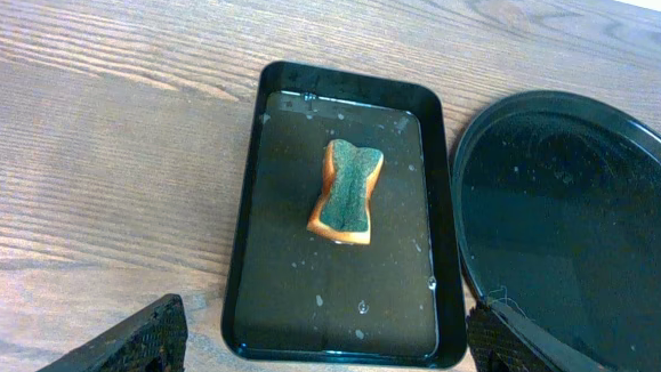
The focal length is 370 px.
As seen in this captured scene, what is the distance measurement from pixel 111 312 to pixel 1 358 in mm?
69

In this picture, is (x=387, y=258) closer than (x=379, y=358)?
No

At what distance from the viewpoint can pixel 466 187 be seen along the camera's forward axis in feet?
1.267

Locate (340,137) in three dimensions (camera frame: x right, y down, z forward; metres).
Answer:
(0.011, -0.050, 0.384)

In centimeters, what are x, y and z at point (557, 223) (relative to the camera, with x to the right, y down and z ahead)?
(24.2, 3.9, 39.3)

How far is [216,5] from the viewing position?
0.432m

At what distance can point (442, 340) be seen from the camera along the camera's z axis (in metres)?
0.314

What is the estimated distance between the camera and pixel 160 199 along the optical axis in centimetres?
32.1

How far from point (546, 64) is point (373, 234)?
373 mm

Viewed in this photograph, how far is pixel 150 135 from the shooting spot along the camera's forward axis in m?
0.345

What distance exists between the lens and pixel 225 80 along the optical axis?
38.8cm

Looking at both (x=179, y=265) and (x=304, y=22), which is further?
(x=304, y=22)

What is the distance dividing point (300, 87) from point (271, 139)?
2.80 inches

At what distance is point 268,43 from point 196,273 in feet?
0.874

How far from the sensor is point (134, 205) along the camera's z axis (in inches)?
12.35

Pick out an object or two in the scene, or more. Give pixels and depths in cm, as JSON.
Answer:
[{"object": "rectangular tray", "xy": [291, 263], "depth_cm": 31.8}]

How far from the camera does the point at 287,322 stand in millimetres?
298
